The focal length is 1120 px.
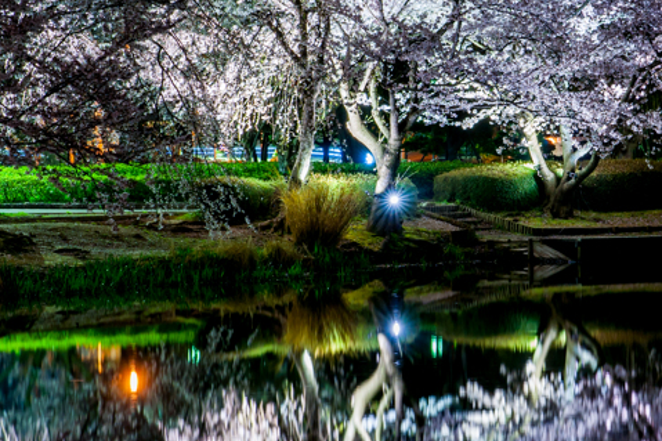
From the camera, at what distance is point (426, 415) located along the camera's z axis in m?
7.11

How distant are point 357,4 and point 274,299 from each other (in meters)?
8.86

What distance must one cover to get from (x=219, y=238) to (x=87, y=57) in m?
8.55

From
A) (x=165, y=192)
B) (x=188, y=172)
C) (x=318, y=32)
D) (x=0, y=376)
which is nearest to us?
(x=0, y=376)

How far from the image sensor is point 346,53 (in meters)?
21.9

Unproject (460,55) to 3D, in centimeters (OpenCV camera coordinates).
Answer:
(265, -336, 2290)

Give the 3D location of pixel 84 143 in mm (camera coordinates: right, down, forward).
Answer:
(-3027, -952, 13658)

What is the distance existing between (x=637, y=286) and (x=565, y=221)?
11095 millimetres

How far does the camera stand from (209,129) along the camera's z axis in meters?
16.9

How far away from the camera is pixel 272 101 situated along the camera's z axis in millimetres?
25493

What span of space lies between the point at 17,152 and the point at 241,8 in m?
10.8

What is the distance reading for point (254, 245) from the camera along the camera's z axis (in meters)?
20.7

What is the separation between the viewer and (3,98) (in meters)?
13.9

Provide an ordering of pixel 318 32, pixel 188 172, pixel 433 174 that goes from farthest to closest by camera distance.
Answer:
pixel 433 174
pixel 318 32
pixel 188 172

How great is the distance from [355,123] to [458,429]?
17237 millimetres

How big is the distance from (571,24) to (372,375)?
54.7 feet

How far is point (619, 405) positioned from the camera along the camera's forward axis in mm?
7338

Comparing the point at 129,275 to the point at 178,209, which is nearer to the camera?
the point at 129,275

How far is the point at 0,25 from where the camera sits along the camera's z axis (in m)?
12.9

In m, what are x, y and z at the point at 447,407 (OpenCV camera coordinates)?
(0.77, 1.24, 7.40)

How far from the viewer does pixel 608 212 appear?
31.0 meters

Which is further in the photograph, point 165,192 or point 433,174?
point 433,174

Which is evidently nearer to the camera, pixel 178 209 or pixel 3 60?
pixel 3 60
